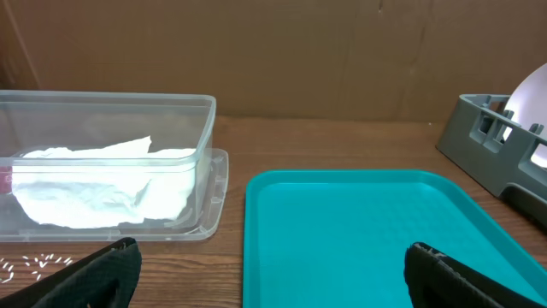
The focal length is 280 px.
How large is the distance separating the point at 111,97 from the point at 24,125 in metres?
0.15

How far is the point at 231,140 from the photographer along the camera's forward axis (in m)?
0.51

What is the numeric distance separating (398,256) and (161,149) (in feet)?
1.23

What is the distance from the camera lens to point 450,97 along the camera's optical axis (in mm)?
612

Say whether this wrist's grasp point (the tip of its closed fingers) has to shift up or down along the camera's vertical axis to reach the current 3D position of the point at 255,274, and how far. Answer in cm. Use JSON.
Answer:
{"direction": "down", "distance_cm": 8.2}

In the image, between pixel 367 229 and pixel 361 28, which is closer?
pixel 367 229

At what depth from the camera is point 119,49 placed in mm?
534

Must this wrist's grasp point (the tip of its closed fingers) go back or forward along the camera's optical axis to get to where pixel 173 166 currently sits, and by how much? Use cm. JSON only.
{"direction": "forward", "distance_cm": 16.8}

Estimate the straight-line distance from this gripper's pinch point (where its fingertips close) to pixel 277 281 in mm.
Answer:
193

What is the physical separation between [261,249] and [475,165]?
37.6 cm

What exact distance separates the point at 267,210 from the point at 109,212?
0.18 m

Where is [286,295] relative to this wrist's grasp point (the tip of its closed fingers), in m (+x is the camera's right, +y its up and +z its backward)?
(0.012, -0.096, -0.160)

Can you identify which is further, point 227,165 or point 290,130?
point 290,130

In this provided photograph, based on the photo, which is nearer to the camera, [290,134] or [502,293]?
[502,293]

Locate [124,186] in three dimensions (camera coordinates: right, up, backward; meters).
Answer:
(-0.162, -0.033, -0.298)

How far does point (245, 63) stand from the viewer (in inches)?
21.84

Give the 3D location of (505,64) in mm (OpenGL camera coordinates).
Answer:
(487, 191, -579)

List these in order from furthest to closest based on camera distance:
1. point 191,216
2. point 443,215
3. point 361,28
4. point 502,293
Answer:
point 361,28 > point 443,215 > point 191,216 > point 502,293

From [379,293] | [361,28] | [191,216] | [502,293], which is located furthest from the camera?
[361,28]

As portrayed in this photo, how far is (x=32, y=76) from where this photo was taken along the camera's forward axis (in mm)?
555

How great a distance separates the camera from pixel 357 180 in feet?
1.34

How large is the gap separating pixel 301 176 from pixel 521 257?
0.26m

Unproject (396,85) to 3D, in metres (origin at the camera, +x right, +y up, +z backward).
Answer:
(0.260, 0.148, -0.591)

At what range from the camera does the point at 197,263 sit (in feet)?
0.92

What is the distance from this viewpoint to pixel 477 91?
1.996 feet

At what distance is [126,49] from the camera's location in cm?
53.5

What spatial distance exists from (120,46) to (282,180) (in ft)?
1.37
